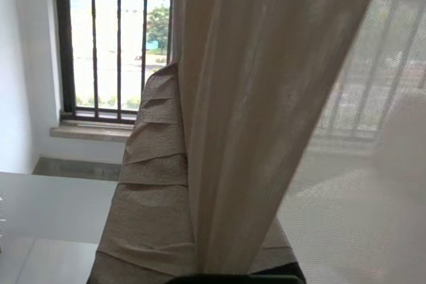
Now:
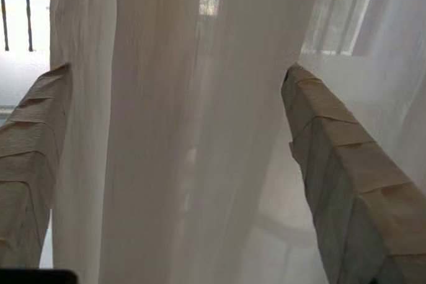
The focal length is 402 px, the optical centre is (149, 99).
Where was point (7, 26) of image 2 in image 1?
[97, 45]
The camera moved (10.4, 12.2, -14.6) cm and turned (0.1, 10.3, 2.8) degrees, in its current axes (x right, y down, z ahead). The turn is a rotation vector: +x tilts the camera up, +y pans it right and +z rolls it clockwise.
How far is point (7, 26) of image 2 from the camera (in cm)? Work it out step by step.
Match in image 1: (97, 45)
Lens distortion: small
With the camera's turn undone = (97, 45) rotated by (-0.1, -10.3, -2.8) degrees = (18, 48)
Disparity in y = 48 - 26 = 22 px
Pixels from centre = 48 - 99 = -51 px
Depth = (focal length * move down - pixels from centre * move ahead) / disparity = (402 * 12.2 - (-51) * (-14.6)) / 22 = (4904.4 - 744.6) / 22 = 4159.8 / 22 = 189.1 cm
